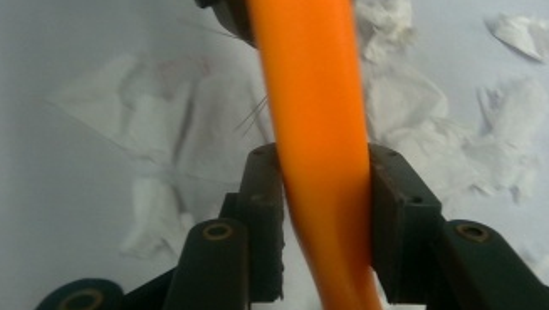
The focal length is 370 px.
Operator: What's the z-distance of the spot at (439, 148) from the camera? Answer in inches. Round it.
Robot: The camera is 7 inches from the spot at (439, 148).
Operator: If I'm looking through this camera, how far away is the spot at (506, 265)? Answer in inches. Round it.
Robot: Approximately 2 inches.
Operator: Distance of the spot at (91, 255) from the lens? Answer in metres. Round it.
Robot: The depth is 0.16 metres.
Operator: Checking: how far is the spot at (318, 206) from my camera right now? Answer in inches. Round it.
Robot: Looks like 3 inches.
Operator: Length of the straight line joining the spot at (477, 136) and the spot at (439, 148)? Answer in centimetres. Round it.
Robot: ~3 centimetres
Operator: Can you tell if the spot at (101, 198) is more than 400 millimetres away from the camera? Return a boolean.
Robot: false
